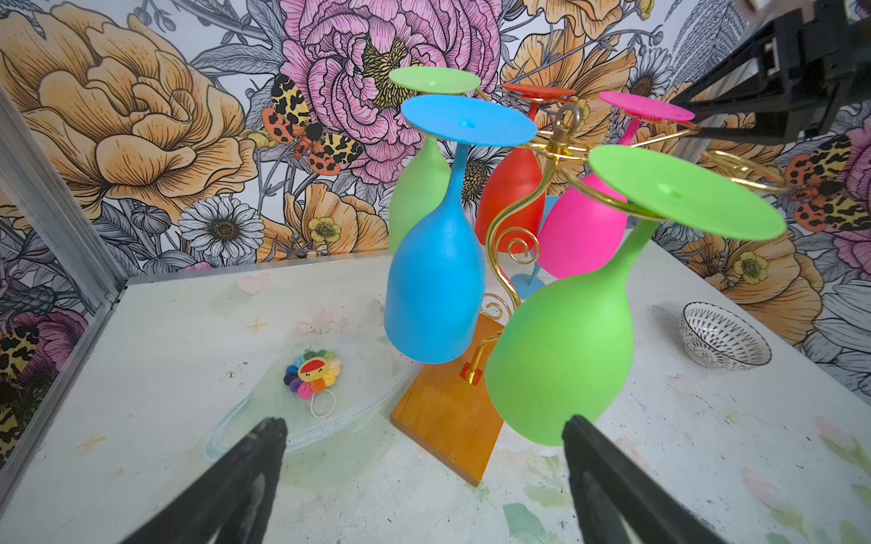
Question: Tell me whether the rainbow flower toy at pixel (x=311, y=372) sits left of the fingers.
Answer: Yep.

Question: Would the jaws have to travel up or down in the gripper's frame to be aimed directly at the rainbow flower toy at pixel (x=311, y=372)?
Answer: Down.

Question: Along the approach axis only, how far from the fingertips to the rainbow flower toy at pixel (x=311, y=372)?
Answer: 23.8 centimeters.

